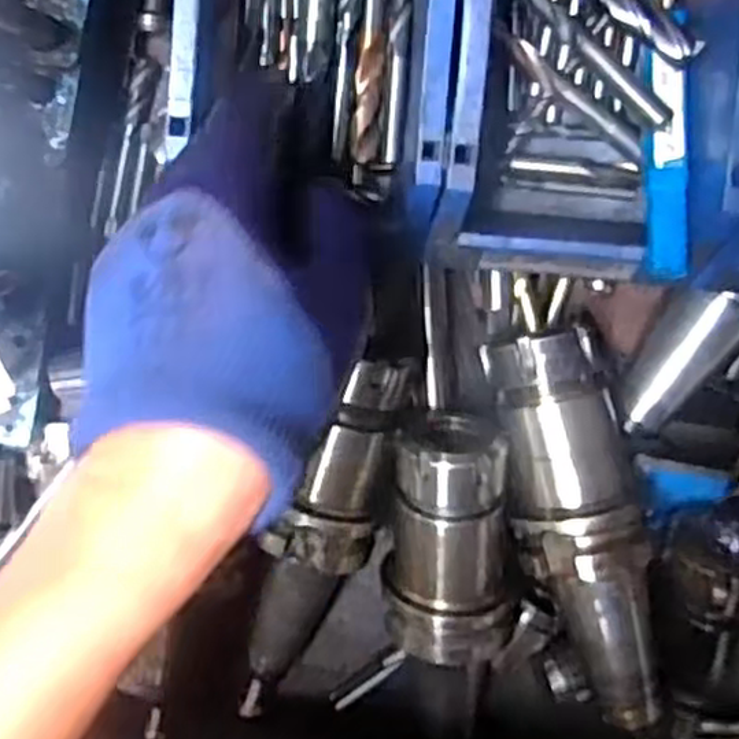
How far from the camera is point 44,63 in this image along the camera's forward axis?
0.37 metres

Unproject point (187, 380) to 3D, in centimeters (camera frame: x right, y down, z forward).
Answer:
(-5.3, 0.3, 26.4)

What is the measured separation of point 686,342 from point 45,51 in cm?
30.8

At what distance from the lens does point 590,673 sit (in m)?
0.43

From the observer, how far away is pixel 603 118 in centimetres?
37.5

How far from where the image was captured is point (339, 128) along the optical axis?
0.38 metres

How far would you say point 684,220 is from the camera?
1.165ft

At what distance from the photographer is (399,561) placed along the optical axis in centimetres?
43.8

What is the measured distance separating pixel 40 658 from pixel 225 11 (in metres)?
0.25

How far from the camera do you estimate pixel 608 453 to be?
1.378 ft

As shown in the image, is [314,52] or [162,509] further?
[314,52]

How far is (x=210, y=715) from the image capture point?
48.1 centimetres

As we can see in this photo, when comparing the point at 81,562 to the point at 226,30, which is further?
the point at 226,30

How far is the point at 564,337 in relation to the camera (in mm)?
413

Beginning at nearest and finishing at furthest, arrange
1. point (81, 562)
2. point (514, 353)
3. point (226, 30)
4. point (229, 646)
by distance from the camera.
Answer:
point (81, 562), point (226, 30), point (514, 353), point (229, 646)

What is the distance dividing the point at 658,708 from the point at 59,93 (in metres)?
0.37

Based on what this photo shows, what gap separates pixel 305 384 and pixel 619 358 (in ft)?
0.77

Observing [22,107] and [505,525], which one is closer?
[22,107]

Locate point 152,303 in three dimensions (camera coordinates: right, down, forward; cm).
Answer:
(-6.5, -2.0, 26.9)

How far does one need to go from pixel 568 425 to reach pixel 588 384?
0.065ft

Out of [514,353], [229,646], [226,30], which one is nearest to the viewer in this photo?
[226,30]

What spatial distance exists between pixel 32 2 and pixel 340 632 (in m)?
0.34

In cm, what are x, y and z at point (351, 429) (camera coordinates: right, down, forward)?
(-0.9, 2.6, 42.0)
